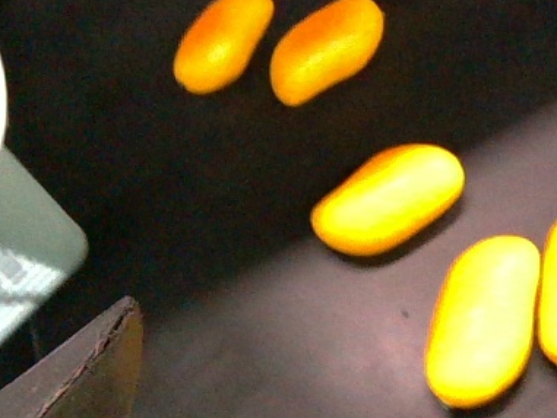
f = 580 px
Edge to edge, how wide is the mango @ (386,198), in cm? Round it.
6cm

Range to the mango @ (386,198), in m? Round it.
0.39m

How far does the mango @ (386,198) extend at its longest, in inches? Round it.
4in

